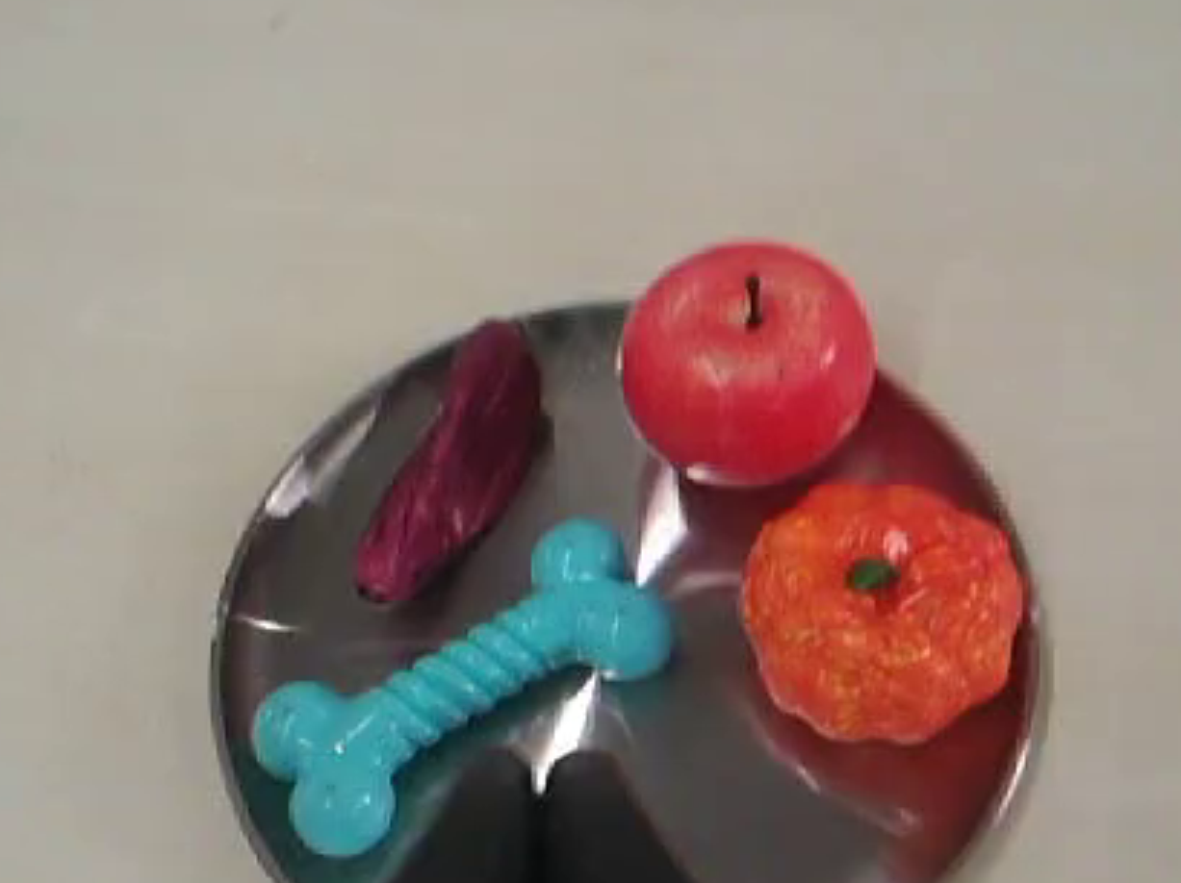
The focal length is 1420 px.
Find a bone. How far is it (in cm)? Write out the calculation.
Location: (319, 740)
Endpoints: (295, 786), (630, 580)
Size in the image = sqrt((630 - 295)**2 + (786 - 580)**2) = 393 px
Real size ~ 12.3 cm
Distance = focal length * real size / size in the image = 1420 * 12.3 / 393 = 44.4 cm
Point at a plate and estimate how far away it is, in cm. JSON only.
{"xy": [812, 841], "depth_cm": 41.8}
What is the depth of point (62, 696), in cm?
49.1
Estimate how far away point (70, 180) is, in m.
0.631
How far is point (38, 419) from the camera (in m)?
0.559
